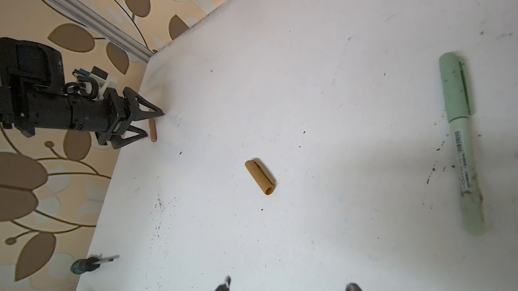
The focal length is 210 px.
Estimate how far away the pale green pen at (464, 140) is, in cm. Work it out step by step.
Physical span ≈ 13.7 cm
Opposite edges: (451, 53), (478, 234)
Apparent span = √((478 − 451)² + (234 − 53)²) = 183 px
Distance = focal length × physical span ÷ apparent span = 210 × 13.7 ÷ 183 = 15.7 cm
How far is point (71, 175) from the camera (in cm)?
60.1
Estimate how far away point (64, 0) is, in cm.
57.5
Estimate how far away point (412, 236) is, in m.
0.170
